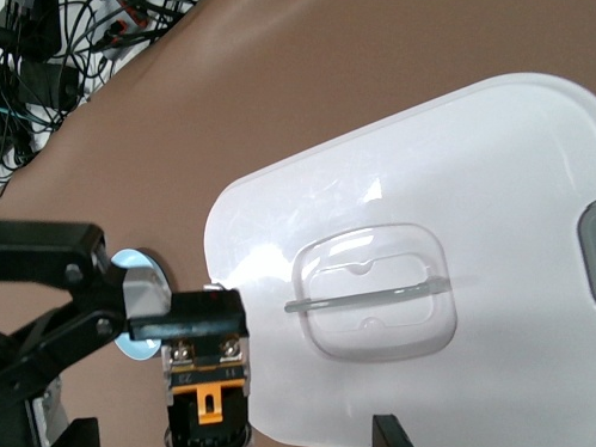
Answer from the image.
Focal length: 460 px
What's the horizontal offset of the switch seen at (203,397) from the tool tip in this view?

left by 1.1 cm

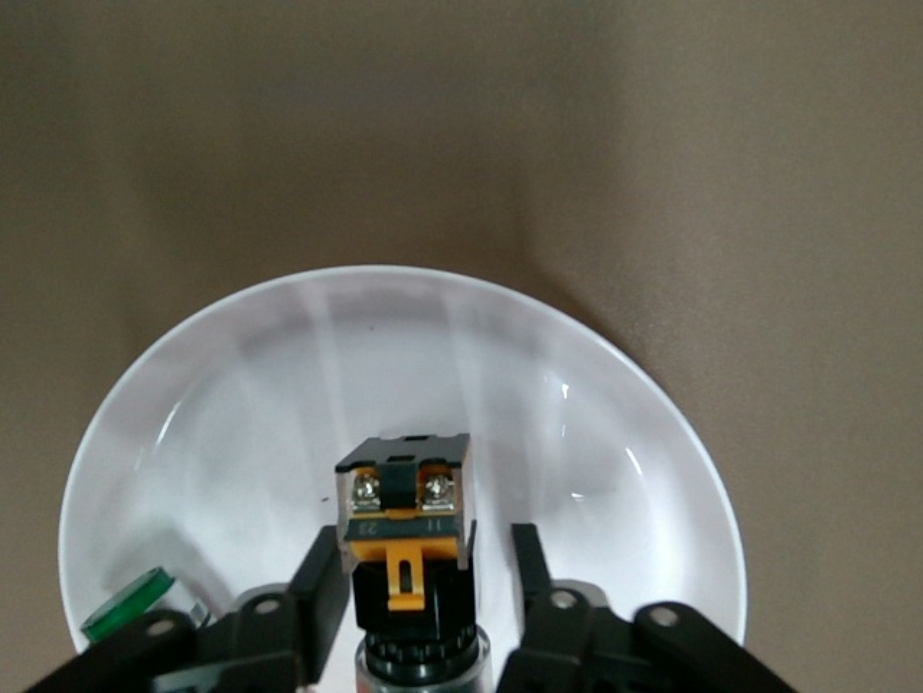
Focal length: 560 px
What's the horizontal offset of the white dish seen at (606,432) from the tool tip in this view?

right by 4.8 cm

